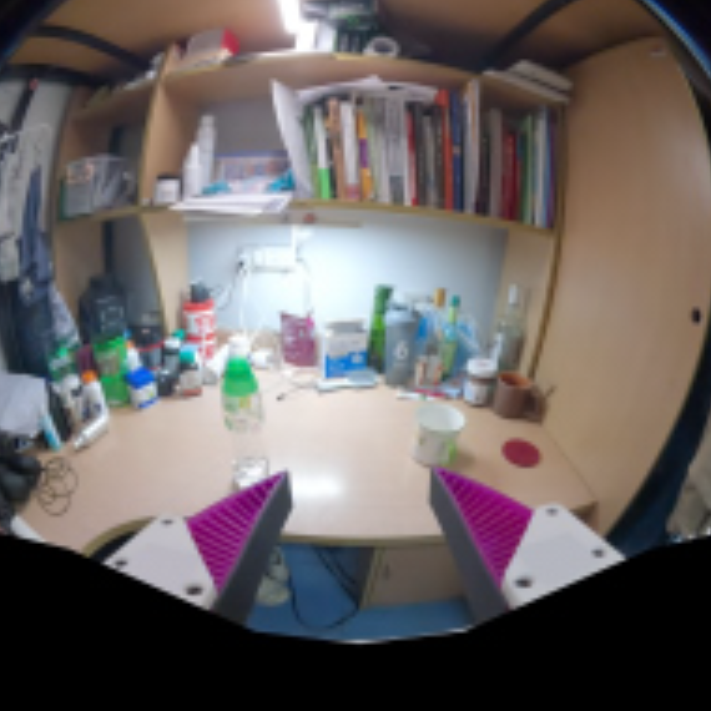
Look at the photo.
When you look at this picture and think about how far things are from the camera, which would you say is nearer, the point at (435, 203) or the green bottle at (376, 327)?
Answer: the point at (435, 203)
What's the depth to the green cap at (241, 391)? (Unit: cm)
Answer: 43 cm
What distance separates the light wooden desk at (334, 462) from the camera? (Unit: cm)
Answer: 59 cm
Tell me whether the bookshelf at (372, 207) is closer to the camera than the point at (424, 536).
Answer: no
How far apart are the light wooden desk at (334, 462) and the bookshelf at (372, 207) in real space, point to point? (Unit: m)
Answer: 0.51 m
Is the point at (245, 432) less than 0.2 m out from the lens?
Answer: no
